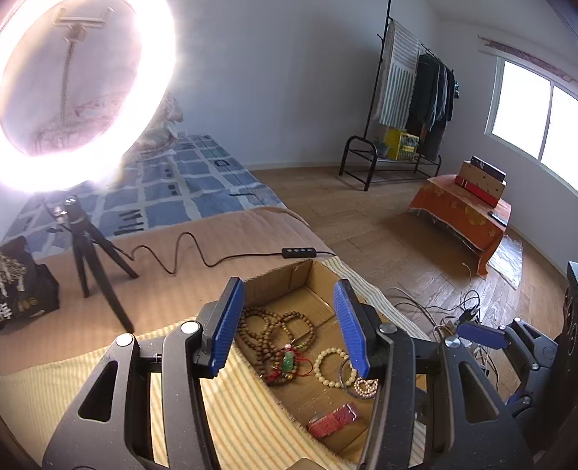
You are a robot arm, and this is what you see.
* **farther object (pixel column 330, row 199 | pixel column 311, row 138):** Pixel column 311, row 138
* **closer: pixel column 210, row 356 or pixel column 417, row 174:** Pixel column 210, row 356
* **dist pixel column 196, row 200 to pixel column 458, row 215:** 147.3 centimetres
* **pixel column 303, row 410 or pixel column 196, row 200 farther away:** Pixel column 196, row 200
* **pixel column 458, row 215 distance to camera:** 118.2 centimetres
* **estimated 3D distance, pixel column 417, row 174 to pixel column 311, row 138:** 162.8 centimetres
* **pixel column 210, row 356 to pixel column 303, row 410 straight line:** 22.8 centimetres
